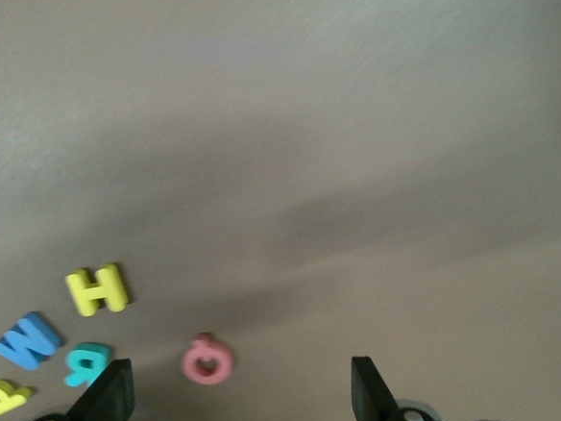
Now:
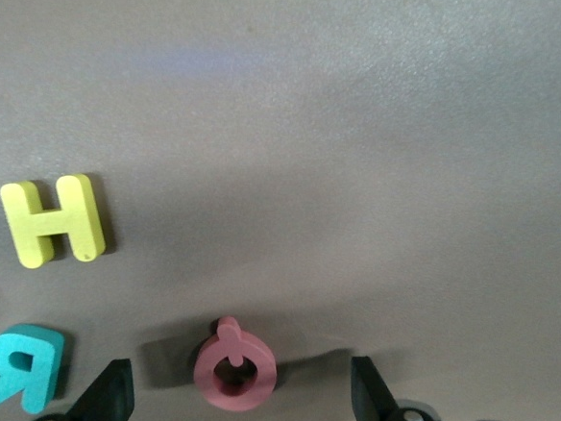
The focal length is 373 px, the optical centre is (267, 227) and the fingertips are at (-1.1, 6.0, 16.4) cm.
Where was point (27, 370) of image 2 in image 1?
[90, 368]
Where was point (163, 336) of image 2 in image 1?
[164, 345]
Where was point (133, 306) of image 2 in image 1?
[145, 330]
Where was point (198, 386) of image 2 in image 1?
[185, 373]
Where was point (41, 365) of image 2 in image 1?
[98, 365]
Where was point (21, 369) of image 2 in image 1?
[87, 368]
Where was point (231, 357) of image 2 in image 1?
[203, 356]
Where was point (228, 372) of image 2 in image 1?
[204, 364]
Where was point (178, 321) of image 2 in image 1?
[173, 336]
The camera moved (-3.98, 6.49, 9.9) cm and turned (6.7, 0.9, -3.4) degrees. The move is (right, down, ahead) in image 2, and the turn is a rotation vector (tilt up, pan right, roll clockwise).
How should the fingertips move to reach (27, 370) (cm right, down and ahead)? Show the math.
Same point in image 1: (90, 368)
Lens distortion: small
Corrected for the turn = (90, 368) rotated by (-6.7, -0.9, 3.4) degrees = (63, 410)
Disparity in y = 410 - 370 = 40 px
Pixels from centre = 410 - 227 = 183 px
Depth = (focal length * move down - pixels from centre * move ahead) / disparity = (373 * 6.49 - 183 * 9.9) / 40 = (2420.77 - 1811.7) / 40 = 609.07 / 40 = 15.2 cm
Right of the camera = (x - centre x) * depth / focal length = (27 - 267) * 15.2 / 373 = -9.8 cm
Down from the camera = (y - centre y) * depth / focal length = (370 - 227) * 15.2 / 373 = 5.8 cm
From the fingertips = (right, down, depth) - fingertips = (-9.8, 5.8, 15.2) - (-1.1, 6.0, 16.4) = (-8.7, -0.2, -1.2) cm
Between the fingers? no
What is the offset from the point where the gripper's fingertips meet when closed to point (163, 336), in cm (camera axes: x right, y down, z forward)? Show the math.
Same point in image 1: (164, 345)
Lens distortion: small
Corrected for the turn = (164, 345) rotated by (-6.7, -0.9, 3.4) degrees = (144, 389)
Disparity in y = 389 - 336 = 53 px
Pixels from centre = 389 - 227 = 162 px
Depth = (focal length * move down - pixels from centre * move ahead) / disparity = (373 * 6.49 - 162 * 9.9) / 53 = (2420.77 - 1603.8) / 53 = 816.97 / 53 = 15.4 cm
Right of the camera = (x - centre x) * depth / focal length = (163 - 267) * 15.4 / 373 = -4.3 cm
Down from the camera = (y - centre y) * depth / focal length = (336 - 227) * 15.4 / 373 = 4.5 cm
From the fingertips = (right, down, depth) - fingertips = (-4.3, 4.5, 15.4) - (-1.1, 6.0, 16.4) = (-3.2, -1.5, -1.0) cm
Between the fingers? maybe
